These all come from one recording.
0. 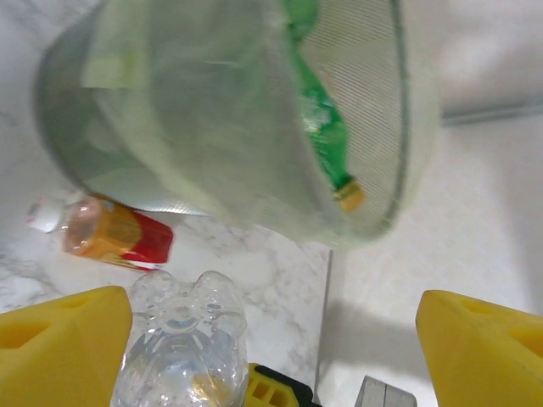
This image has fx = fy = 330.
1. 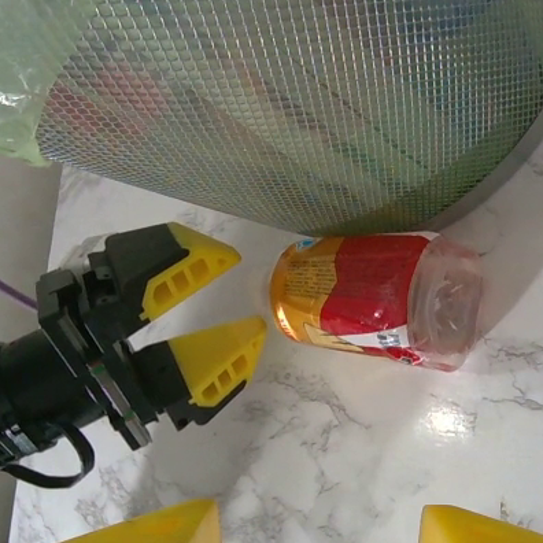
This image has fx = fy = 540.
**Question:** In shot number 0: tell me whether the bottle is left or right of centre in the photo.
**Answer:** Left.

